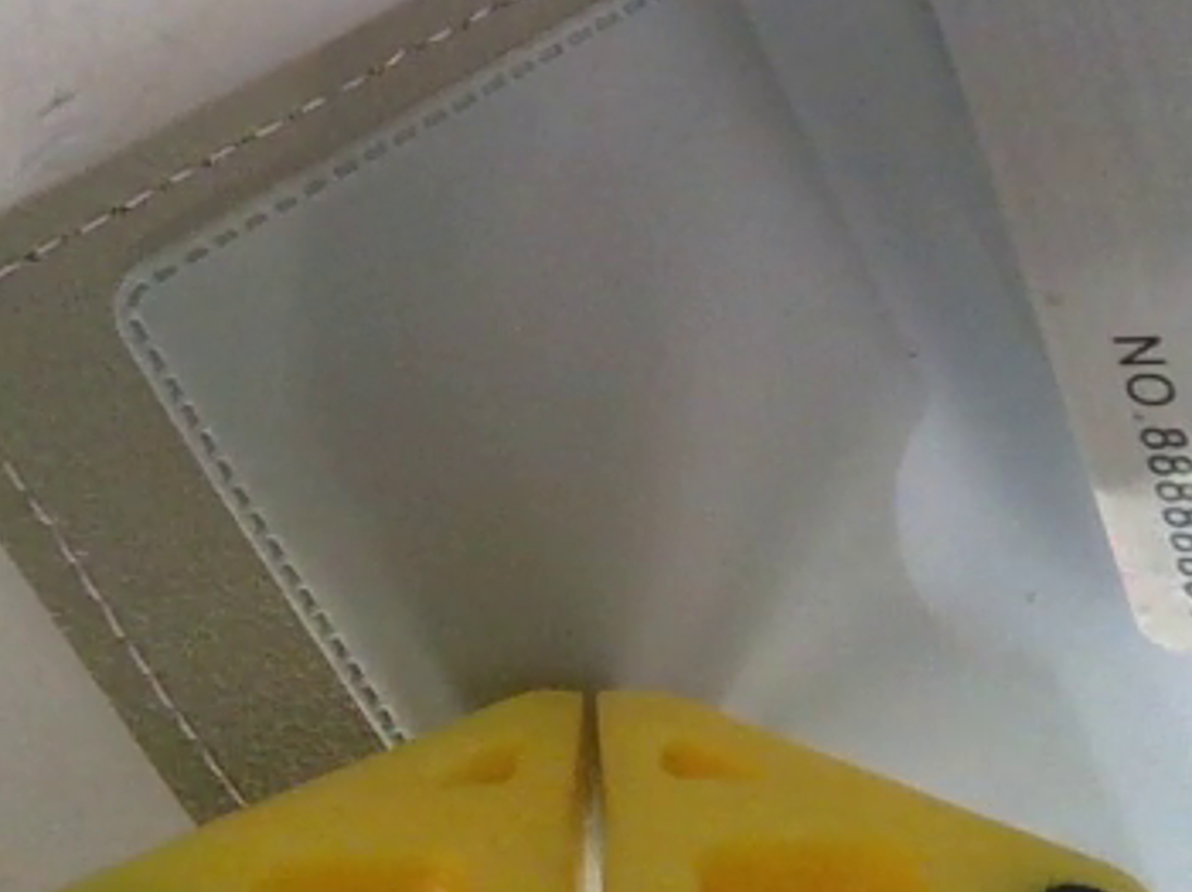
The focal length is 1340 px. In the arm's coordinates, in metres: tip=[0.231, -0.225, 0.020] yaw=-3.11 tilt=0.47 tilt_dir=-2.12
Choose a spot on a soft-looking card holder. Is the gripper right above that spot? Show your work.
Soft-looking card holder: at (502, 369)
Where the gripper would land: (574, 735)
Gap right in the picture ≈ -0.005 m
Gap up in the picture ≈ 0.027 m
Picture right, in the arm's axes = (cos(yaw), sin(yaw)) = (cos(-3.11), sin(-3.11)) = (-1.000, -0.032)
Picture up, in the arm's axes = (-sin(yaw), cos(yaw)) = (0.032, -1.000)
Move = gap right × picture right + gap up × picture up = -0.005 × (-1.000, -0.032) + 0.027 × (0.032, -1.000) = (0.006, -0.027) m
New position = tip + move = (0.231, -0.225) + (0.006, -0.027) = (0.237, -0.252) m
Length of the move = √(0.006² + (-0.027)²) = 0.028 m
Lined up (within 0.02 m)? 0.028 ≥ 0.02, so no
